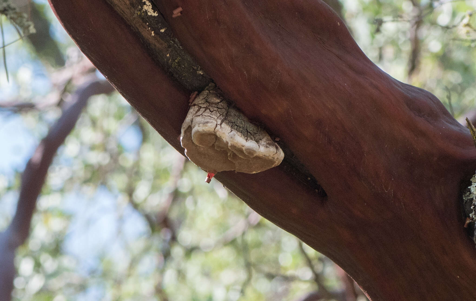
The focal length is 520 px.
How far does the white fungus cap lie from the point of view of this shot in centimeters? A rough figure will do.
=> 34
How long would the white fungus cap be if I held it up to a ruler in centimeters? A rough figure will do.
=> 7
